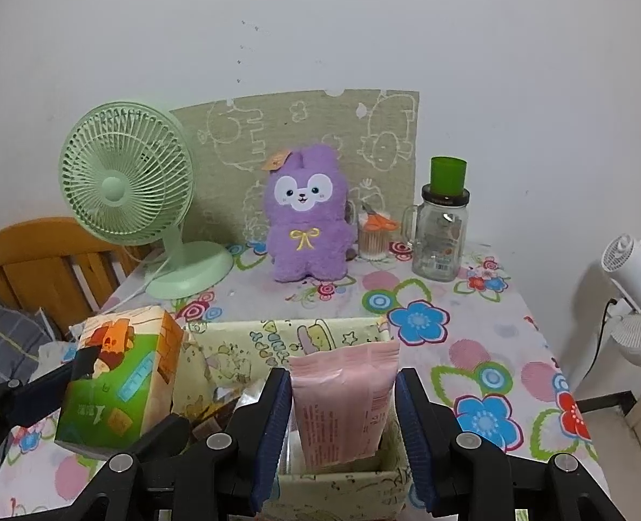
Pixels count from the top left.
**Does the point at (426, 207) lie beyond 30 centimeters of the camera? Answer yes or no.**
Yes

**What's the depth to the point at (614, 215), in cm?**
52 centimeters

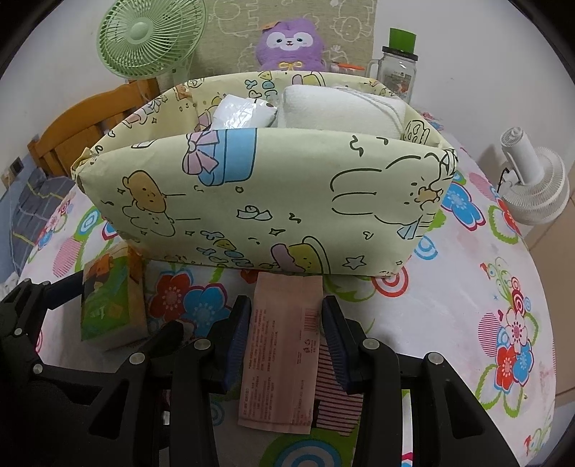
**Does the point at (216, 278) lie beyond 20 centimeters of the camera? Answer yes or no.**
No

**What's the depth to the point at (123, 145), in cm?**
11 centimeters

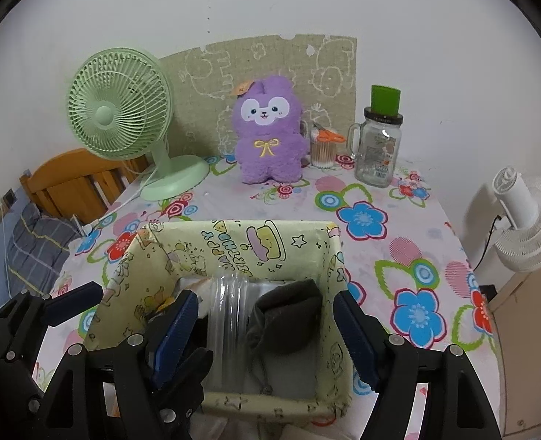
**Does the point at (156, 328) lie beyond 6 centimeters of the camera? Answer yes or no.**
Yes

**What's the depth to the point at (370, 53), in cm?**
34 centimeters

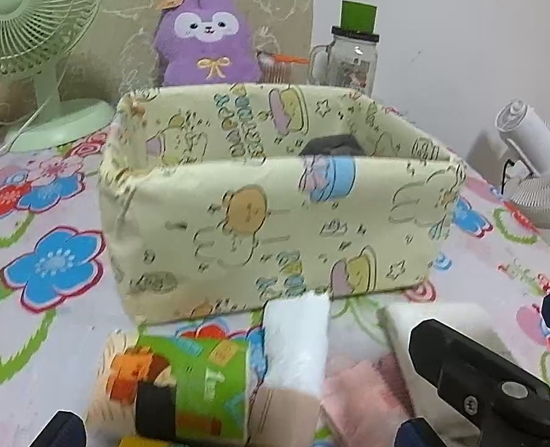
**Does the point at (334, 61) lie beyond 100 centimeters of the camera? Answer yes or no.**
No

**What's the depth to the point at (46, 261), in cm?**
24 centimeters

